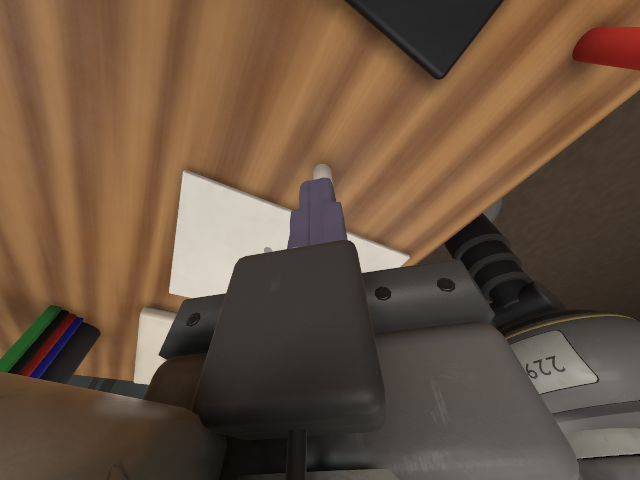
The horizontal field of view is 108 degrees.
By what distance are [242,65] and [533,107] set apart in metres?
0.27

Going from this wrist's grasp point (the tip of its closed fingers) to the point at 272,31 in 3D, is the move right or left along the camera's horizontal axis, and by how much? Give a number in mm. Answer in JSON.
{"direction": "left", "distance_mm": 36}

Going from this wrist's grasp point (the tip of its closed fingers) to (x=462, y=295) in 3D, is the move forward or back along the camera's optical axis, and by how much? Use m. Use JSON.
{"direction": "back", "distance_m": 0.093}

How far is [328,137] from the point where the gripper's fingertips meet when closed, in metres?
0.11

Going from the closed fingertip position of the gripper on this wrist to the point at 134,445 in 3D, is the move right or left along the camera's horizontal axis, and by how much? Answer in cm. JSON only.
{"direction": "left", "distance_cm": 1.9}

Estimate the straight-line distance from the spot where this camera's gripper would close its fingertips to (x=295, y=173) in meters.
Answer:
0.12

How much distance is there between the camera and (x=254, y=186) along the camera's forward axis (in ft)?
0.89

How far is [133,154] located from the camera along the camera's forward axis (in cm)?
24.0

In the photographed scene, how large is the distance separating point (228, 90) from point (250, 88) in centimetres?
2.0

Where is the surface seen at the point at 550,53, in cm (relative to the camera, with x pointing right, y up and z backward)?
(19.2, 15.5, -19.3)

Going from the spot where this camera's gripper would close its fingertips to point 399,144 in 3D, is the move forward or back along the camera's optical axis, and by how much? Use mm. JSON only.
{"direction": "forward", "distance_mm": 85}

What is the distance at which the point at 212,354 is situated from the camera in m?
0.04

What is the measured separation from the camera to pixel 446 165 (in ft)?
0.85

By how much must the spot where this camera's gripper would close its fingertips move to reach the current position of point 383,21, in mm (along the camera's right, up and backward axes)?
(46, 128, -11)

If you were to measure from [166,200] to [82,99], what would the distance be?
110 millimetres

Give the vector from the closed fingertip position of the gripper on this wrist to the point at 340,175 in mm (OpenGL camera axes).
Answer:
(24, 45, -108)

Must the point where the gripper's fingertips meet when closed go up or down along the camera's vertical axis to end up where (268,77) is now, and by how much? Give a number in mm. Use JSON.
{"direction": "up", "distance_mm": 111}

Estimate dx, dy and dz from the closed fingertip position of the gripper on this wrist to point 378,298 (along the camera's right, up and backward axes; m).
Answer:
(0.017, -0.046, 0.088)

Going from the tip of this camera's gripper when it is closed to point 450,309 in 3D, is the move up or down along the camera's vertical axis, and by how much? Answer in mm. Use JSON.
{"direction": "down", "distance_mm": 47}

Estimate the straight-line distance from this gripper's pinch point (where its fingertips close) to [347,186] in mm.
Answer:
127
